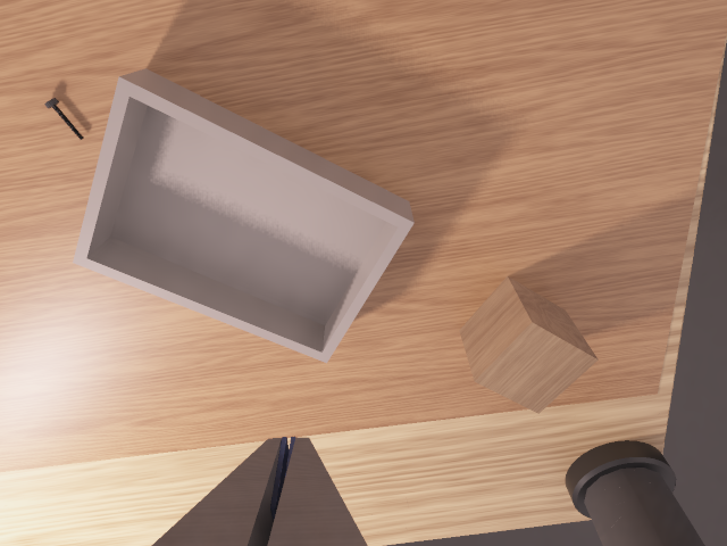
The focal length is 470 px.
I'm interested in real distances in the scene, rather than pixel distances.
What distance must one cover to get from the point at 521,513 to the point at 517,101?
0.39 metres

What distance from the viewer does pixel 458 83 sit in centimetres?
27.0

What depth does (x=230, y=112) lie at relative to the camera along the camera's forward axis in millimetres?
275

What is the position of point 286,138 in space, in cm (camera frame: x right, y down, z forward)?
(-4.6, -8.1, 28.5)

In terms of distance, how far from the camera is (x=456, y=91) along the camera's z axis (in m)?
0.27

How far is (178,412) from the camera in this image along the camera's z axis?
0.40 metres

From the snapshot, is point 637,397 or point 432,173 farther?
point 637,397

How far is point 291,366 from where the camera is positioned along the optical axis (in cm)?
37.3

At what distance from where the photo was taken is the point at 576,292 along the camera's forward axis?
0.34m

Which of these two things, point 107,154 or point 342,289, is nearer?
point 107,154

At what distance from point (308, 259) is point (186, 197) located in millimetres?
87

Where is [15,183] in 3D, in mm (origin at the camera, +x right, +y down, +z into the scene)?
(-220, -56, 299)

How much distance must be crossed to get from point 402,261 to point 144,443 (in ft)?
0.93

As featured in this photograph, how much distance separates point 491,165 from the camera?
294 mm

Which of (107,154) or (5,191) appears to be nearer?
(107,154)

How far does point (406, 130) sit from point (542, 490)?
0.37 m

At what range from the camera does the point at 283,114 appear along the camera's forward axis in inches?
10.95
